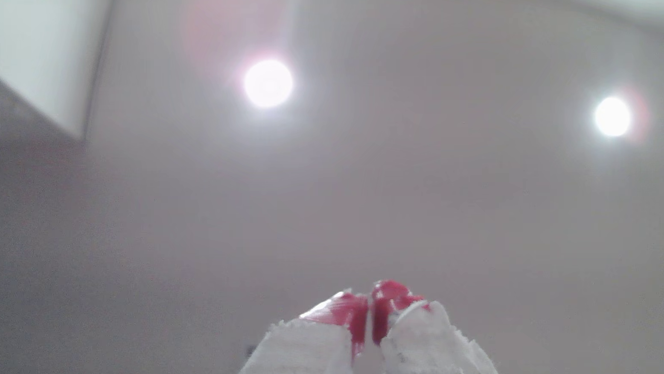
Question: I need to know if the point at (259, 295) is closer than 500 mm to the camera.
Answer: Nope.

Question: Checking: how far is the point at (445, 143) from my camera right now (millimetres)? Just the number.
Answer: 1071

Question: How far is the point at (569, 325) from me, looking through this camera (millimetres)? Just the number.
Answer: 1029

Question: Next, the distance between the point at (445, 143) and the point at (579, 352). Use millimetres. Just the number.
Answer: 574

